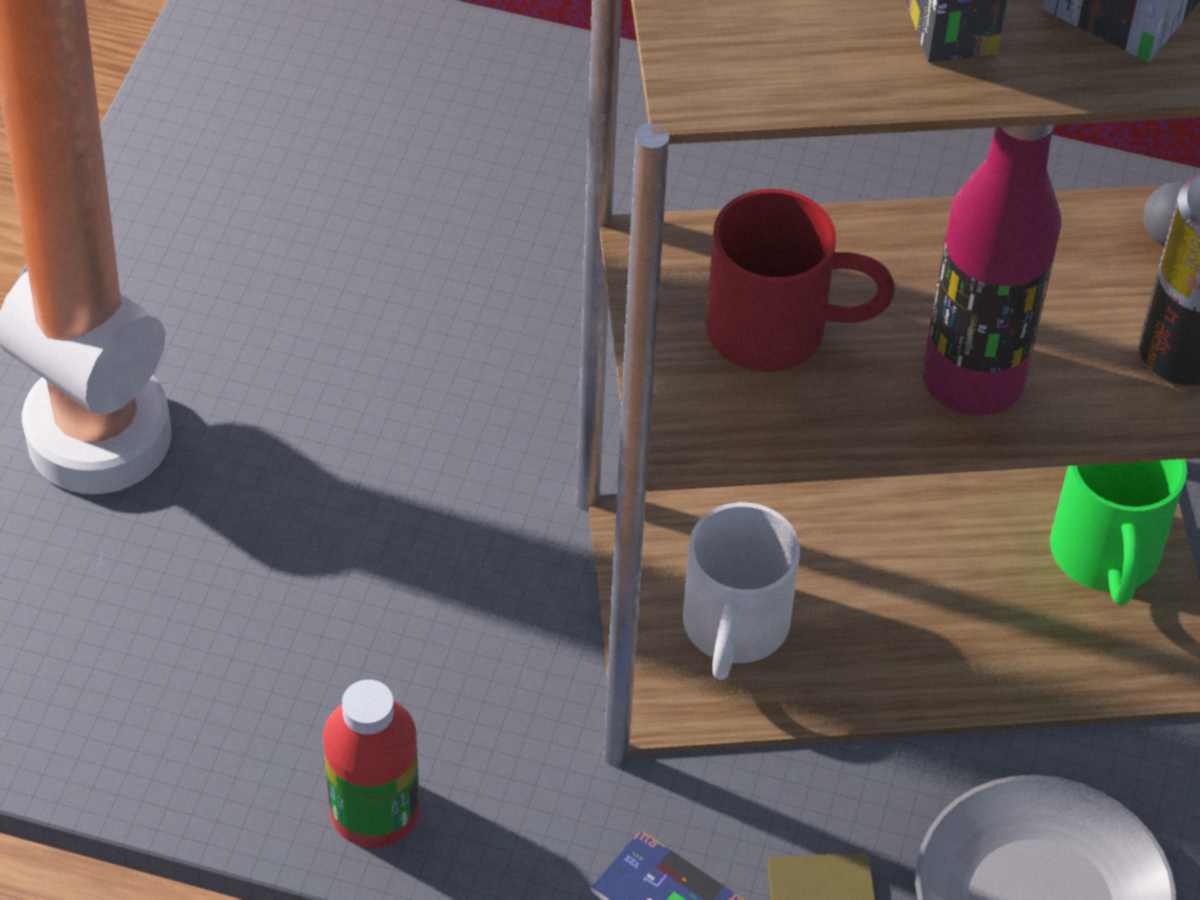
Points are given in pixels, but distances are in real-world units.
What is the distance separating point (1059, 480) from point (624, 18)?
1.686ft

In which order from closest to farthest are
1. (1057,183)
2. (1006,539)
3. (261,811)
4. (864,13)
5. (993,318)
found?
(864,13), (993,318), (261,811), (1006,539), (1057,183)

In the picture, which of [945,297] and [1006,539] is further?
[1006,539]

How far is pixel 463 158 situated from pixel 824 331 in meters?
0.543

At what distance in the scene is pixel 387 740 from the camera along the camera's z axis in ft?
5.821

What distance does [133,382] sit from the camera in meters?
1.948

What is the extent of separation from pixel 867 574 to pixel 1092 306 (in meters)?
0.304

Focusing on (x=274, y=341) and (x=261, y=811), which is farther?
(x=274, y=341)

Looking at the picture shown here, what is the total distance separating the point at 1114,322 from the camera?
1.739 meters

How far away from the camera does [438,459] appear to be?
2.031m

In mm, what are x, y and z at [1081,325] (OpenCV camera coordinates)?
(282, -73, 1737)

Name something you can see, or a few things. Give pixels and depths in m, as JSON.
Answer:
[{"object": "bottle", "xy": [994, 276], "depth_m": 1.598}]

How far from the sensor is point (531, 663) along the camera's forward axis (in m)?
1.934

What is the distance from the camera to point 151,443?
1994mm

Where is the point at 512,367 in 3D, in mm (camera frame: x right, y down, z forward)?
(-61, -58, 2081)

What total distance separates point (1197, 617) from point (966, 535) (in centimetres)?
16.1

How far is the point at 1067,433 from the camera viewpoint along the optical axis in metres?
1.689

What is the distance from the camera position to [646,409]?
62.75 inches
